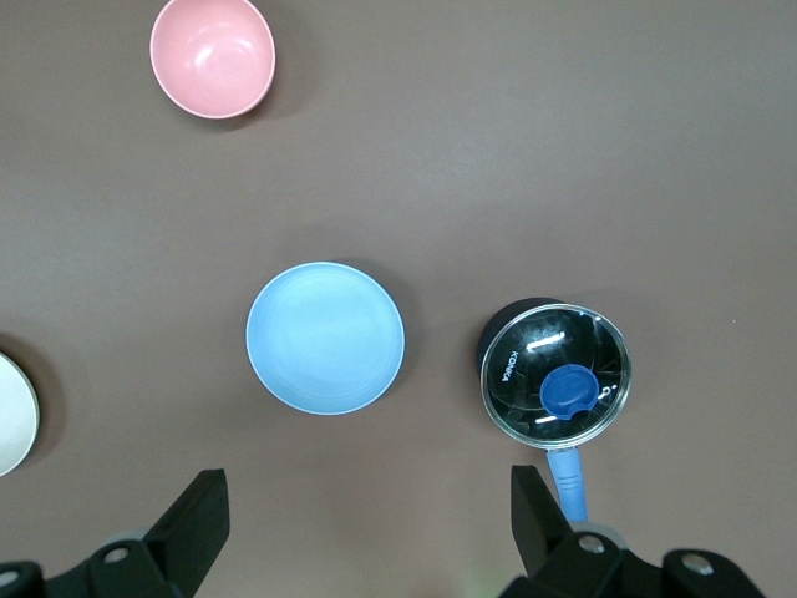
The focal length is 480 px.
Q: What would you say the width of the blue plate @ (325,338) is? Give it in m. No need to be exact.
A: 0.20
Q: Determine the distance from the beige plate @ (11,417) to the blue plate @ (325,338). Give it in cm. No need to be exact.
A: 42
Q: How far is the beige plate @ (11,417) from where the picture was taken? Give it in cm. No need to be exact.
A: 61
